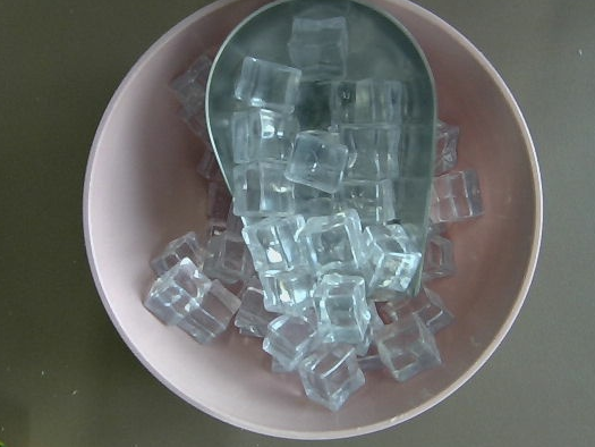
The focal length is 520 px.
Input: I need the depth offset of point x=574, y=171 relative to point x=382, y=239, please. Roughly is fine.
Output: That's about 3 inches.
Input: Which has more distance from the camera: point x=96, y=407 or point x=349, y=331?
Output: Point x=96, y=407 is farther.
Input: am i right that point x=95, y=297 is further from camera than point x=513, y=264
Output: Yes.
Input: How far does the camera sit from point x=527, y=361? Roughly is fine.
Output: Point x=527, y=361 sits about 13 inches away.
Input: Quick check: how far is point x=95, y=297 from point x=574, y=171? Roughly is fine.
Output: Around 12 inches.
Input: Checking: how far is point x=527, y=361 from point x=382, y=239? Roughly is fine.
Output: The distance is about 6 inches.
Input: How far apart, point to point, are point x=349, y=331 and point x=513, y=264? Roughly is fine.
Output: approx 3 inches
